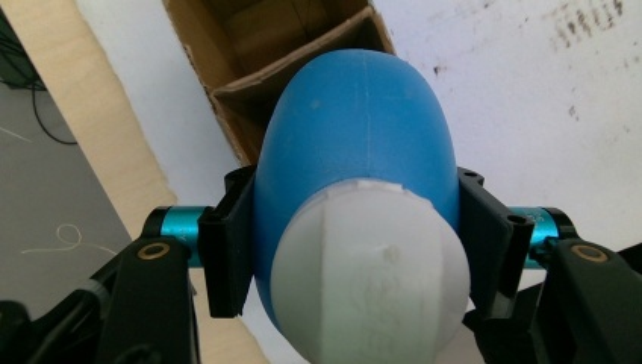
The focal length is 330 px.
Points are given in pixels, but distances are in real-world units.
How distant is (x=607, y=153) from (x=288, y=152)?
39.8 centimetres

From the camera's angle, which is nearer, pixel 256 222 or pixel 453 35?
pixel 256 222

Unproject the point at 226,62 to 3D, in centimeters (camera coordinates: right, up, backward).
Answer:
(-7.5, 9.3, -25.7)

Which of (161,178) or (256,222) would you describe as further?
(161,178)

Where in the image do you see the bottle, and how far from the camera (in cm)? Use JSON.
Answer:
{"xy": [356, 144], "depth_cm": 8.0}

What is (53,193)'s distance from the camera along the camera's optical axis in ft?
3.67

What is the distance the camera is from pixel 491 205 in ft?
0.27

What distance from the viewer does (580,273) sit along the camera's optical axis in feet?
0.21

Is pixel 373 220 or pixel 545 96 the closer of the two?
pixel 373 220

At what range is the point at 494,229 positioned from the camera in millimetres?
78

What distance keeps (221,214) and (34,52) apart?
1.411ft

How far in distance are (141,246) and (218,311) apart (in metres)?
0.03

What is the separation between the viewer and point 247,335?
39.0 cm

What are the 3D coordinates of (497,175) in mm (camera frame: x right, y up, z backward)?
(185, 7, -345)

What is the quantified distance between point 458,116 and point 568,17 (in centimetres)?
13.9

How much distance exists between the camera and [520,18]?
0.32m

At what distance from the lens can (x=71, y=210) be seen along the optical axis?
112.5 centimetres

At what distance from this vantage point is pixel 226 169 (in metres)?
0.36
